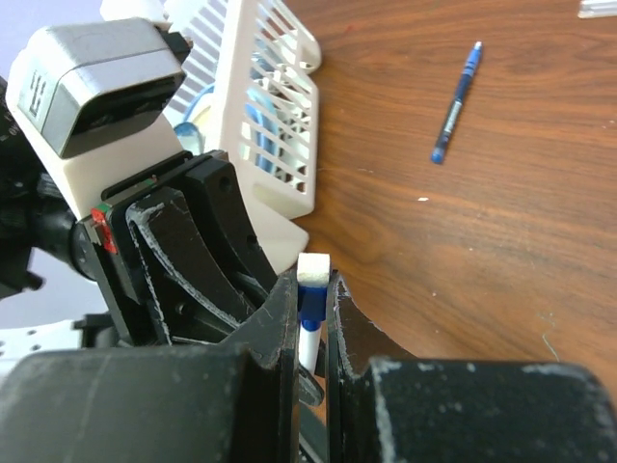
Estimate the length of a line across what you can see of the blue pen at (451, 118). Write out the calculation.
True size ≈ 12.1 cm
Edges: (435, 162), (480, 41)
Size in pixels = √((480 − 435)² + (162 − 41)²) = 129 px
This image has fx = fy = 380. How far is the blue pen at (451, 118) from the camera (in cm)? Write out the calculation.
Distance from the camera = focal length × true size ÷ size in pixels = 380 × 12.1 ÷ 129 = 35.6 cm
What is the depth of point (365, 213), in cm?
38.8
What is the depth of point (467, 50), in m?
0.362
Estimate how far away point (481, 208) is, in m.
0.308
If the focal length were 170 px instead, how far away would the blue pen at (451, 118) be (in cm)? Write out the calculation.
Distance from the camera = focal length × true size ÷ size in pixels = 170 × 12.1 ÷ 129 = 15.9 cm
